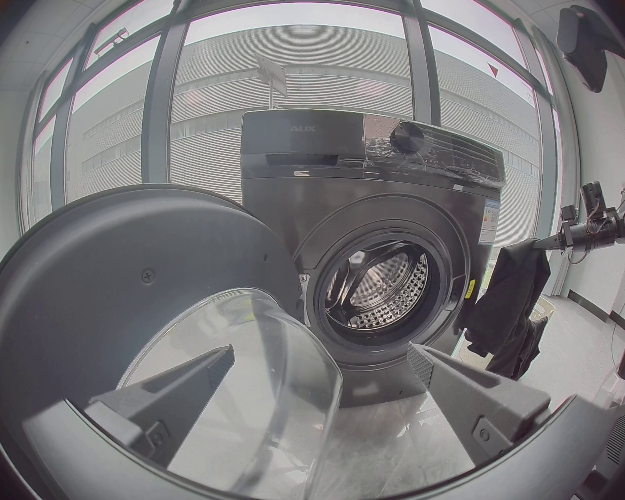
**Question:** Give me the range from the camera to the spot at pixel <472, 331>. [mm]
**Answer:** 386 mm

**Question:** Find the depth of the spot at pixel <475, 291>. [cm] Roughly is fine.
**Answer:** 39 cm

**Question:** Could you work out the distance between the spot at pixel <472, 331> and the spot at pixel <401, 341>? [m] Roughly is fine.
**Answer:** 0.22 m

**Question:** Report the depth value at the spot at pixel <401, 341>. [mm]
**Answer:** 429 mm

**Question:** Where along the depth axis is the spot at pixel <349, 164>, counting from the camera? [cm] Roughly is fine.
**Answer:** 30 cm

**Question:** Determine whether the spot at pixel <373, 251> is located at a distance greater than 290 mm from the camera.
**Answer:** yes

